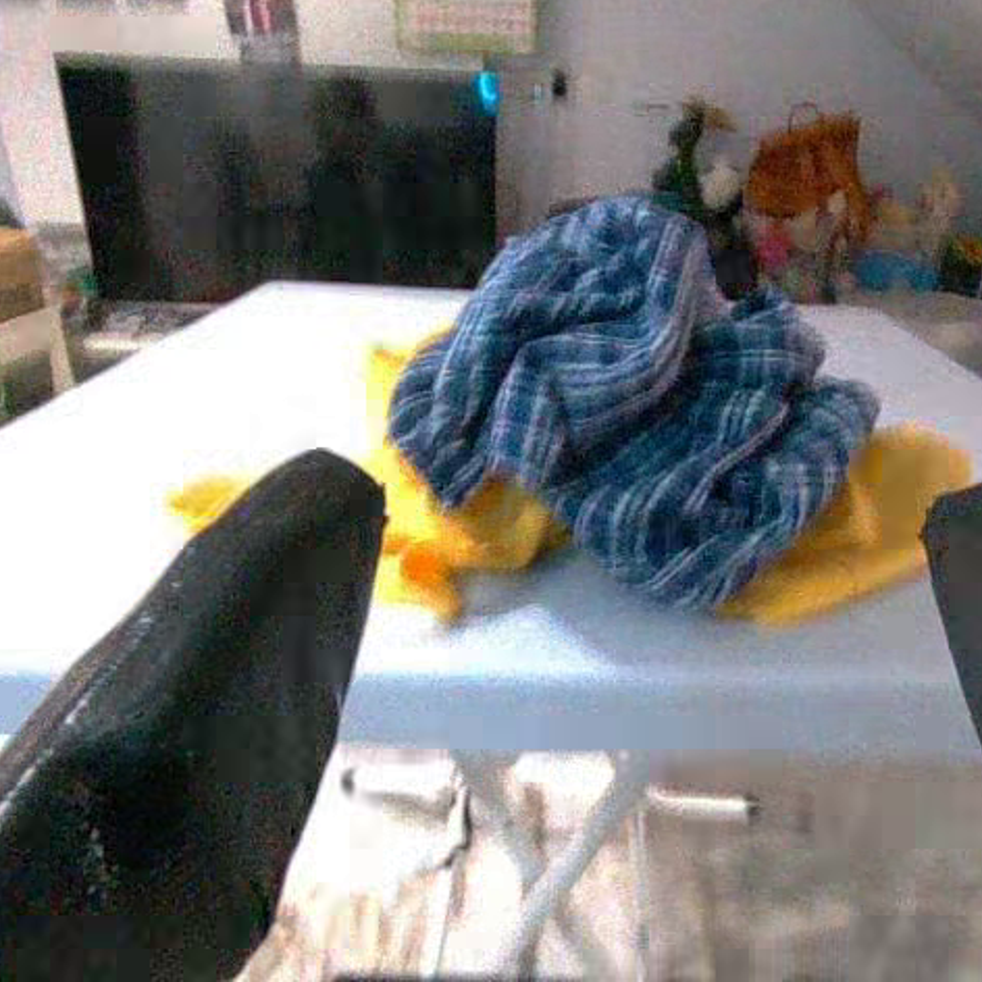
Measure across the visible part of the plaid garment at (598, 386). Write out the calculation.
Actual size ≈ 16.3 cm
Edges: (479, 288), (790, 546)
Size in pixels = √((790 - 479)² + (546 - 288)²) = 404 px
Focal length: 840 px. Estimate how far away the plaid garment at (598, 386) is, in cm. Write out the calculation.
Distance from the camera = focal length · actual size / size in pixels = 840 · 16.3 / 404 = 33.9 cm
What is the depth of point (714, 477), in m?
0.326
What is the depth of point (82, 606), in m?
0.371
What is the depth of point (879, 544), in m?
0.393
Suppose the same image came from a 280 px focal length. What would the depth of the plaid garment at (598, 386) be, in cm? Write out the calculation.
Distance from the camera = focal length · actual size / size in pixels = 280 · 16.3 / 404 = 11.3 cm
